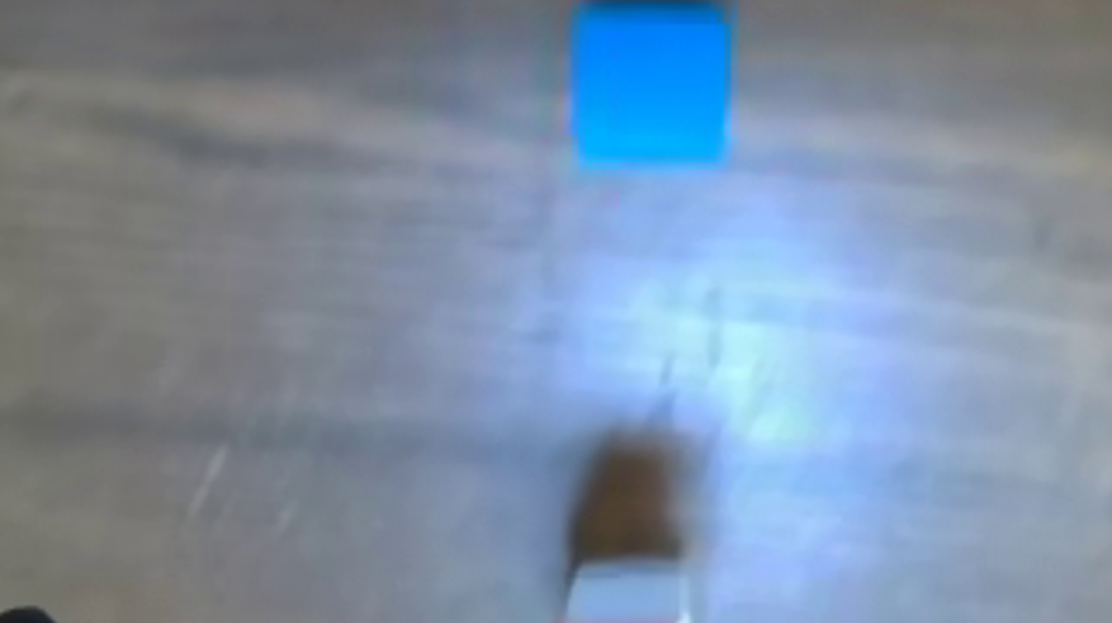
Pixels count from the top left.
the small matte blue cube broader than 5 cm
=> no
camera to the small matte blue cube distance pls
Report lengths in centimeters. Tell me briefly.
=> Estimated at 19.7 cm.
